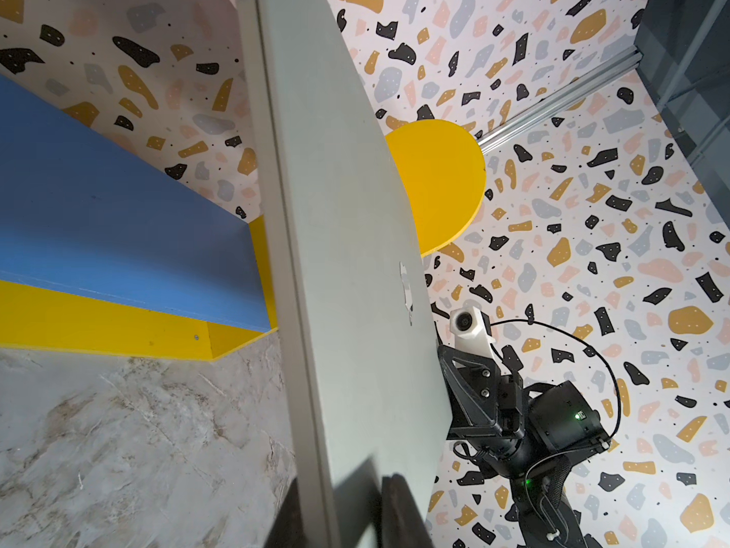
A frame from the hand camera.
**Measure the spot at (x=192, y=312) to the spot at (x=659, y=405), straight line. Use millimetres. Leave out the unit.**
796

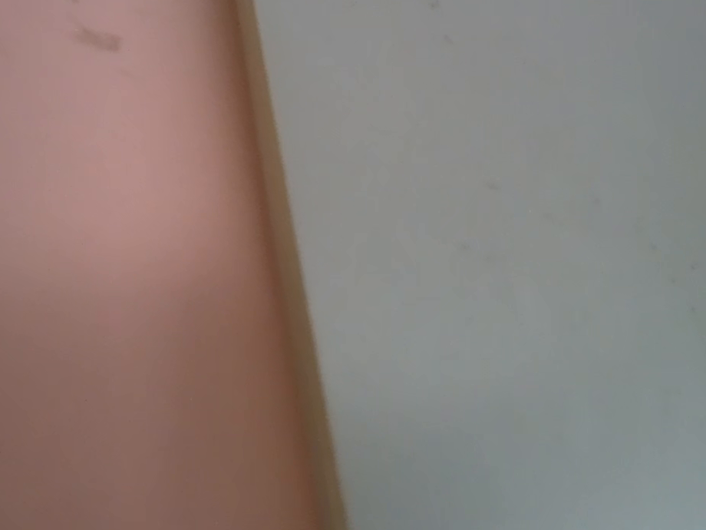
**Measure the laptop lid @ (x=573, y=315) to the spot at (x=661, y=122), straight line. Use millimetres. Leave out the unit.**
67

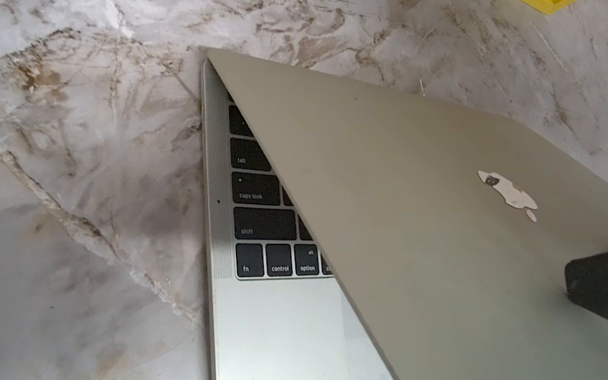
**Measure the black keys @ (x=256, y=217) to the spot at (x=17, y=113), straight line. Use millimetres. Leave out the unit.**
129

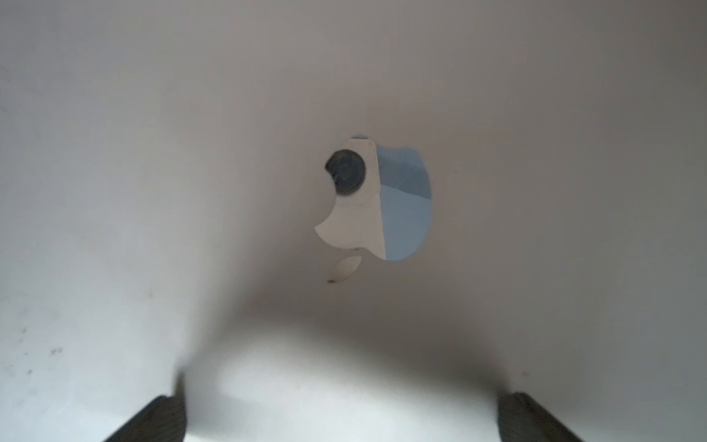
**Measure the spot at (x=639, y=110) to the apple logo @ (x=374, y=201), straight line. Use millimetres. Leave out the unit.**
72

